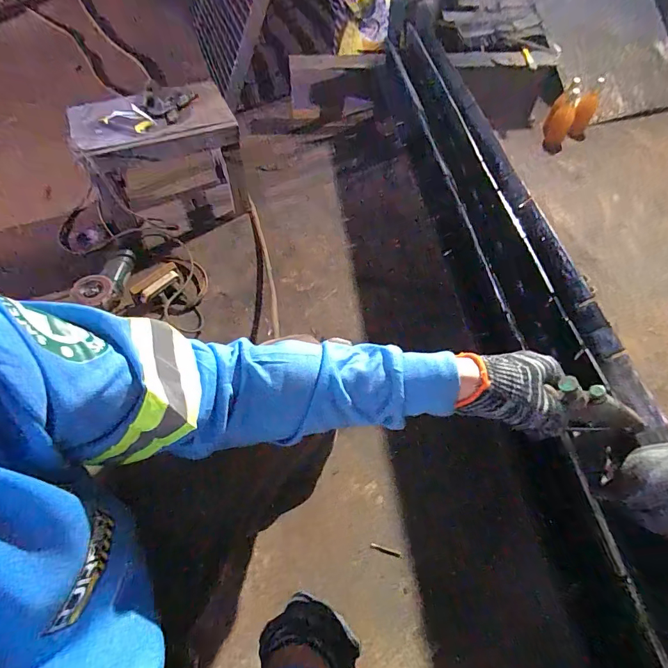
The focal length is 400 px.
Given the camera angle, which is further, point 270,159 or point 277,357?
point 270,159

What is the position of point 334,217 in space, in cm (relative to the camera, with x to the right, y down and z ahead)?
(0.1, -37.2, 128.6)

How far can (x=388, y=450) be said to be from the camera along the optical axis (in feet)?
2.781

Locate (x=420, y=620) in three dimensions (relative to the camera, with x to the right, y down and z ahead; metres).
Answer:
(0.150, 0.495, 0.697)

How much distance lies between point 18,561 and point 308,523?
0.617 m

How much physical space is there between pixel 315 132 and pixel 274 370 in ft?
4.601

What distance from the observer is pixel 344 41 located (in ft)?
5.546

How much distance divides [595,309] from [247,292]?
801 millimetres

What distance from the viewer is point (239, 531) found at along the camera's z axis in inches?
18.38

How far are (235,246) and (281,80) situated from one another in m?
0.816

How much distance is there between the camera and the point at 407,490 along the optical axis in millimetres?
805

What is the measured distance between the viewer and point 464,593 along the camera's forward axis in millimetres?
697

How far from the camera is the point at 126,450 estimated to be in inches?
11.34

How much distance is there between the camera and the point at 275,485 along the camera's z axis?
479 mm

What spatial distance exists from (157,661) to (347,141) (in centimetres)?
153.3

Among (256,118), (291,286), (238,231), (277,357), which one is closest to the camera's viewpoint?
(277,357)

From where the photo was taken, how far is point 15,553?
0.218 metres

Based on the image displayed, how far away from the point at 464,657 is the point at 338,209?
1.139 meters

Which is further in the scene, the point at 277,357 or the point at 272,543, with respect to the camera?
the point at 272,543

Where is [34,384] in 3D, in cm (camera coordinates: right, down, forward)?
(-15.1, 2.5, 20.4)

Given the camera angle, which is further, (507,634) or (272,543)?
(272,543)

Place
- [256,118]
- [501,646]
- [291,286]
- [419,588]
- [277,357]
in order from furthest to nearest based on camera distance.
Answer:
1. [256,118]
2. [291,286]
3. [419,588]
4. [501,646]
5. [277,357]

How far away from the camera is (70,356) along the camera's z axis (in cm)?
23.5
